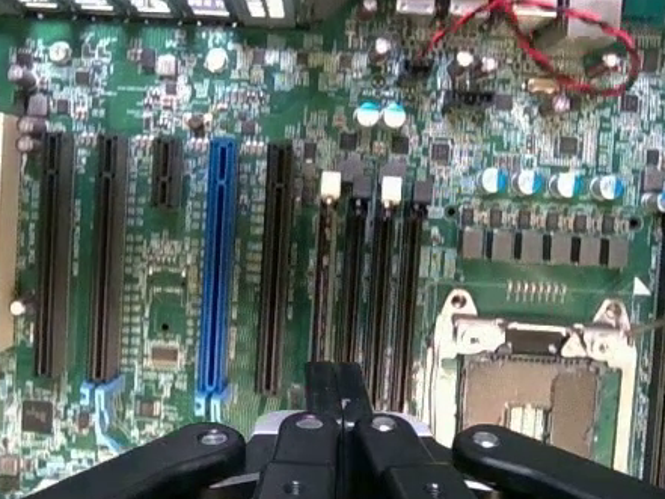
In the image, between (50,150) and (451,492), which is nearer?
(451,492)

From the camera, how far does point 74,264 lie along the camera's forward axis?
0.215 m

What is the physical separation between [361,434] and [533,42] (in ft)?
0.530

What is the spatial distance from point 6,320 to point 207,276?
0.075m

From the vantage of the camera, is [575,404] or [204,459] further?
[575,404]

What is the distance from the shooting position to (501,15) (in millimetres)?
199

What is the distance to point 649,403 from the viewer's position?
230mm

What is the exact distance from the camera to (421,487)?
3.56 inches

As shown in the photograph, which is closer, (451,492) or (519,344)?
(451,492)

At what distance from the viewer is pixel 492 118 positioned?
0.714 ft

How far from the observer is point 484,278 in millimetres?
223

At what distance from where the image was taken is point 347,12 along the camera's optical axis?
21.3 centimetres

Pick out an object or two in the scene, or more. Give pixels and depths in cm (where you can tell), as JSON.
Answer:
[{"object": "CPU socket", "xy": [545, 377], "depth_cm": 22.5}, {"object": "red wire", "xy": [530, 11]}]

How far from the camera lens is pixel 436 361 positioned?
22.3 centimetres

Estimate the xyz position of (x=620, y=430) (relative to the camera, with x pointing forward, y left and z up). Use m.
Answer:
(0.229, -0.105, -0.066)

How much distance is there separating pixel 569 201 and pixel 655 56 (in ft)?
0.199

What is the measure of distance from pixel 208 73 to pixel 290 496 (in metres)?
0.165

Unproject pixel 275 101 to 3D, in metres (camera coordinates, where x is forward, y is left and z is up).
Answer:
(0.214, 0.021, 0.054)
